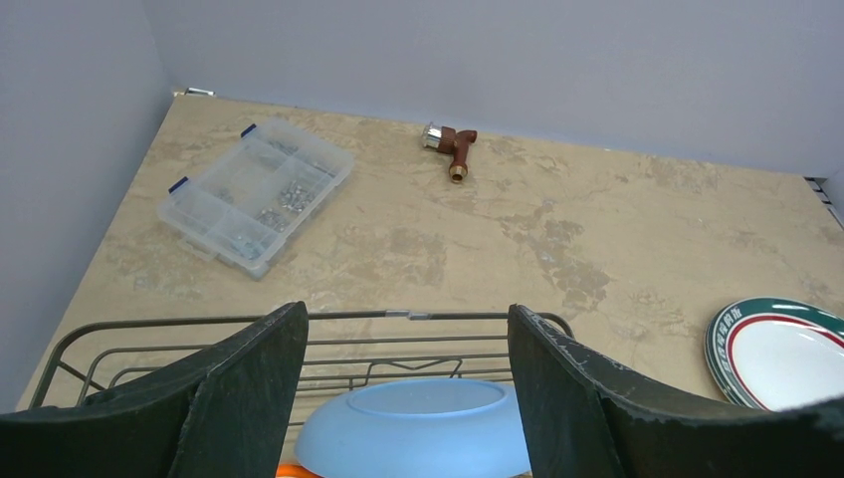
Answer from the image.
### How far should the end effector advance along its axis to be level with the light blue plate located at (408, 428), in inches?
0.3 inches.

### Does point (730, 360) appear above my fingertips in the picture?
No.

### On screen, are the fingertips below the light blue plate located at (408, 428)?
No.

